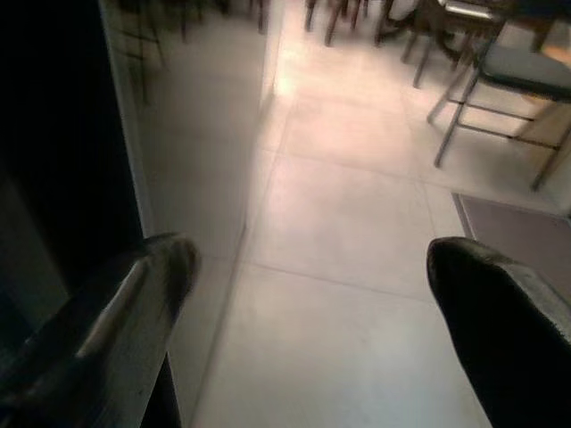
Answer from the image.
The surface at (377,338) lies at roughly 35.4 inches from the camera.
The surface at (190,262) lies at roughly 4.0 inches from the camera.
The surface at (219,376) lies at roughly 31.3 inches from the camera.
